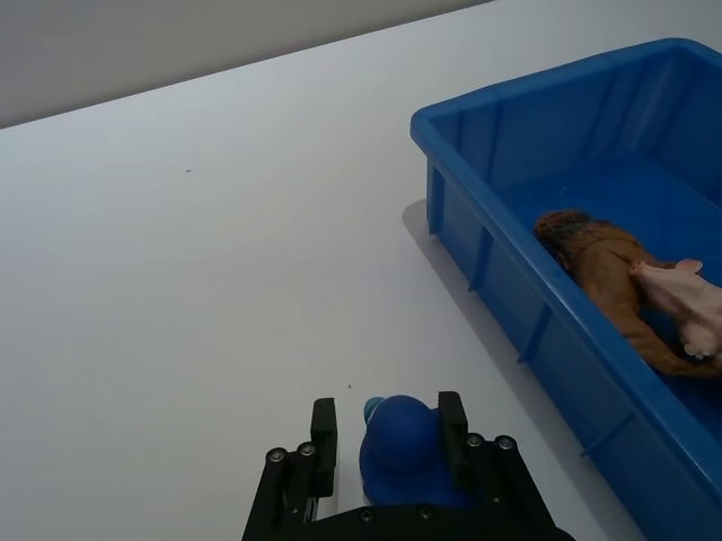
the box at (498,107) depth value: 230 mm
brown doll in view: 1
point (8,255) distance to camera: 274 mm
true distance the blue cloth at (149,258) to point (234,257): Not visible
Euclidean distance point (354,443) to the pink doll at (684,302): 149 mm
